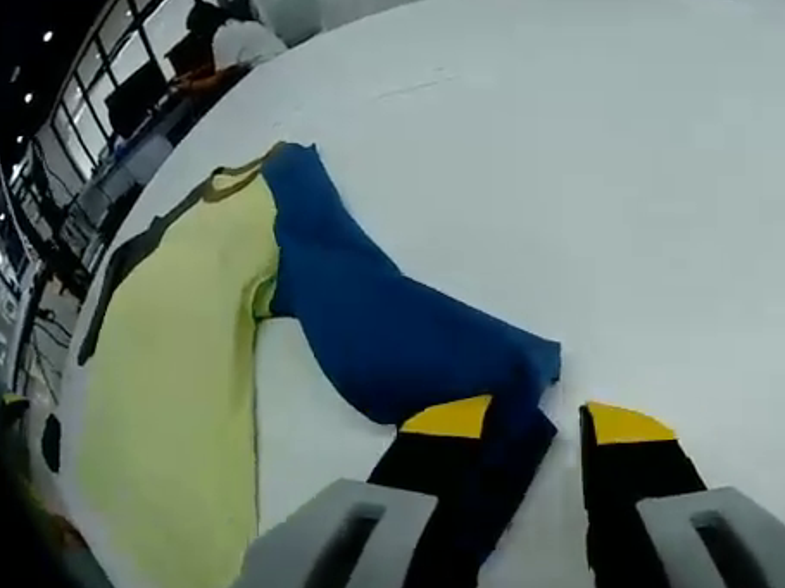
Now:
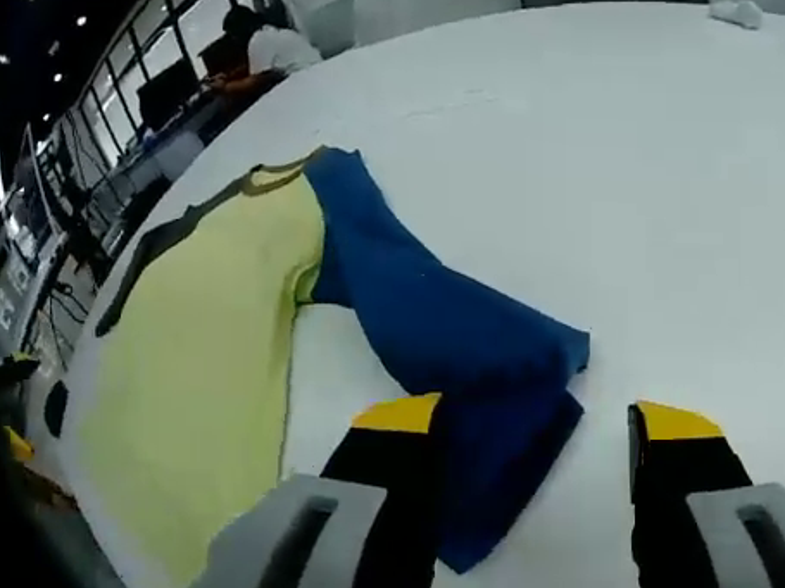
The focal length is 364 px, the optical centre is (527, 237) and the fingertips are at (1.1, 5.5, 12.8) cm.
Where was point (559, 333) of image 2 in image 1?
[522, 341]
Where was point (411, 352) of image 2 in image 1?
[370, 370]
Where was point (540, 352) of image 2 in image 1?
[502, 363]
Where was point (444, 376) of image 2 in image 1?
[405, 395]
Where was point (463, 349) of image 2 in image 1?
[424, 364]
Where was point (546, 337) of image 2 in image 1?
[506, 345]
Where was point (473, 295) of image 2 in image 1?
[431, 305]
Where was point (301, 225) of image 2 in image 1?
[257, 231]
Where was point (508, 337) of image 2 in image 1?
[467, 348]
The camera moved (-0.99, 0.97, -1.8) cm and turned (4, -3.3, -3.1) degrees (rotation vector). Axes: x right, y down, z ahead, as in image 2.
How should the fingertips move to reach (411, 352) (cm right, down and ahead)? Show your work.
Match in image 1: (370, 370)
Lens distortion: too large to triangulate
Depth by eye ≈ 14.4 cm
Right of the camera ≈ -4.9 cm
Down from the camera ≈ 4.9 cm
From the fingertips = (right, down, depth) - fingertips = (-4.9, 4.9, 14.4) - (1.1, 5.5, 12.8) = (-6.0, -0.6, 1.6) cm
Is that point where the fingertips would close? no
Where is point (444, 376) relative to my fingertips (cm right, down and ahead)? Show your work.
Match in image 1: (405, 395)
Lens distortion: too large to triangulate
Depth by eye ≈ 13.8 cm
Right of the camera ≈ -3.4 cm
Down from the camera ≈ 5.7 cm
From the fingertips = (right, down, depth) - fingertips = (-3.4, 5.7, 13.8) - (1.1, 5.5, 12.8) = (-4.5, 0.2, 1.0) cm
Is that point where the fingertips would close? maybe
